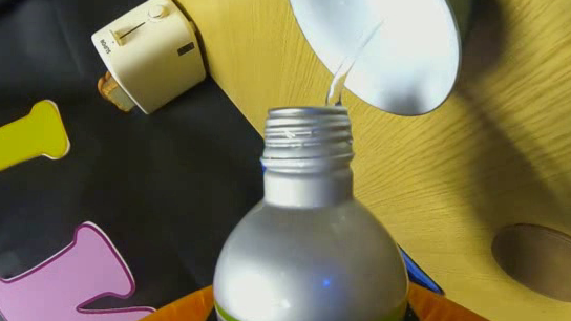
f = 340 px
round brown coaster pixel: (549, 262)
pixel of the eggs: not in the image
